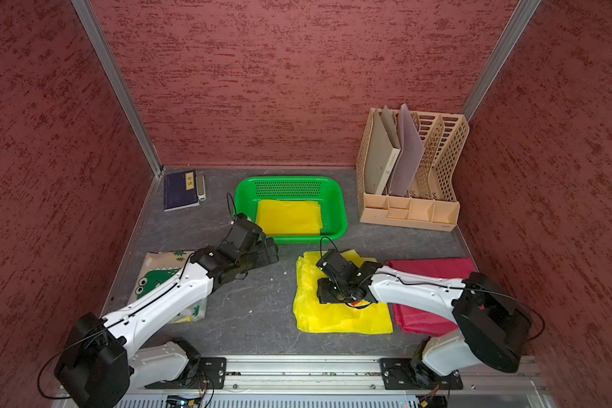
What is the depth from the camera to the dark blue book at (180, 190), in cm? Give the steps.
Edge pixels: (163, 193), (196, 187)
True size ≈ 13.1 cm
Size in the image = √((196 − 163)² + (193 − 187)²) = 34 px
Focal length ≈ 290 px
Distance = focal length × true size / size in the image = 290 × 13.1 / 34 = 111.7 cm
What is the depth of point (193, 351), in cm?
67.5
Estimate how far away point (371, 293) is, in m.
0.611
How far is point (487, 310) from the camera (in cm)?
49.5
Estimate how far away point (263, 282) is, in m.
0.914
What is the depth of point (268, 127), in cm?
111.1
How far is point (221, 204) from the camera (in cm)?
111.4
